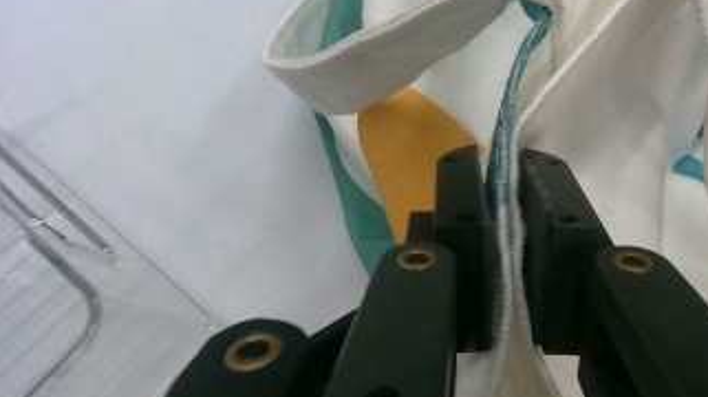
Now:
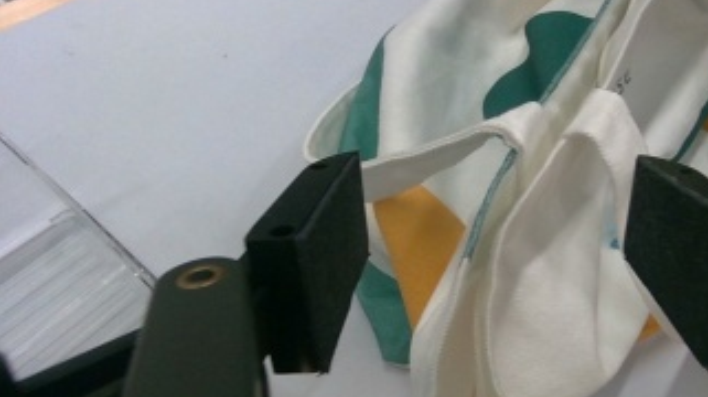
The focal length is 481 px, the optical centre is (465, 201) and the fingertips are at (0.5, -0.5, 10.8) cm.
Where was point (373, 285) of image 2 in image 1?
[369, 224]
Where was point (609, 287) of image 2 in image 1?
[676, 219]
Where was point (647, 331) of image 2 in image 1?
out of view
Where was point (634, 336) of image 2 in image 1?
out of view
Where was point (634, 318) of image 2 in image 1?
out of view
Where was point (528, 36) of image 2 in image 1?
out of view
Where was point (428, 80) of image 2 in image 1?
out of view
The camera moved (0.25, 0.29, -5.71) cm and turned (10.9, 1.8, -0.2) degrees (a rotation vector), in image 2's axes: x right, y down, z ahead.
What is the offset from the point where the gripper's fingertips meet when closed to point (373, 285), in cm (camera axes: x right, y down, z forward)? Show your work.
In image 1: (369, 224)
Lens distortion: small
Corrected for the turn = (369, 224) rotated by (-10.9, -1.8, 0.2) degrees = (350, 318)
Parallax in y = 318 - 285 = 33 px
Pixels from centre = 318 - 201 = 117 px
Depth = (focal length · move down - pixels from centre · move ahead) / parallax = (481 · 0.29 - 117 · (-5.71)) / 33 = (139.49 - (-668.07)) / 33 = 807.56 / 33 = 24.5 cm
Right of the camera = (x - centre x) · depth / focal length = (373 - 465) · 24.5 / 481 = -4.7 cm
Down from the camera = (y - centre y) · depth / focal length = (285 - 201) · 24.5 / 481 = 4.3 cm
From the fingertips = (right, down, depth) - fingertips = (-4.7, 4.3, 24.5) - (0.5, -0.5, 10.8) = (-5.2, 4.8, 13.7) cm
Is that point where the fingertips would close? no
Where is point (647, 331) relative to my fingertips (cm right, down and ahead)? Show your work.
In image 1: out of view, so can't triangulate
Depth by eye ≈ 24.2 cm
Right of the camera = (x - centre x) · depth / focal length = (647 - 465) · 24.2 / 481 = 9.2 cm
Down from the camera = (y - centre y) · depth / focal length = (331 - 201) · 24.2 / 481 = 6.5 cm
From the fingertips = (right, down, depth) - fingertips = (9.2, 6.5, 24.2) - (0.5, -0.5, 10.8) = (8.7, 7.0, 13.4) cm
Is that point where the fingertips would close? no
